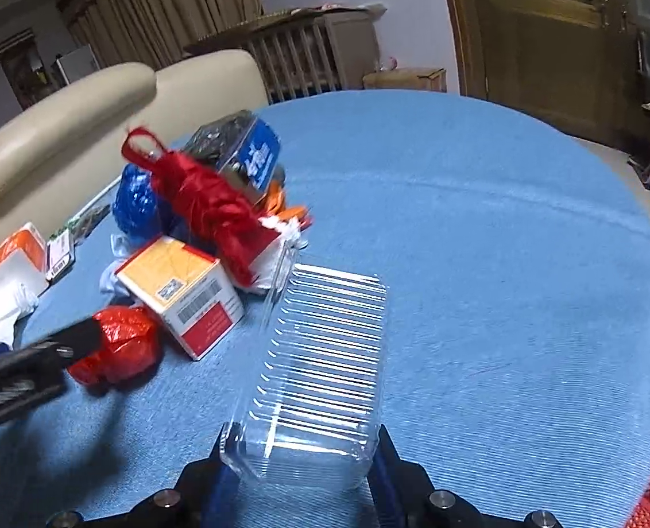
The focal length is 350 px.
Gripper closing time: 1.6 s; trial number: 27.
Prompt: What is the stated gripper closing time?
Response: The stated gripper closing time is 1.6 s.

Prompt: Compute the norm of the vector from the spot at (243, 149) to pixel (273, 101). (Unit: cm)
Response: About 218.7 centimetres

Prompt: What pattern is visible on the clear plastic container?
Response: Parallel ridges

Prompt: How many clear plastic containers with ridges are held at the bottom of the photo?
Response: One

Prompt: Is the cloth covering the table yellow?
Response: No, the cloth covering the table is blue.

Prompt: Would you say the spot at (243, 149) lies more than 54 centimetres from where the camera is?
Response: No

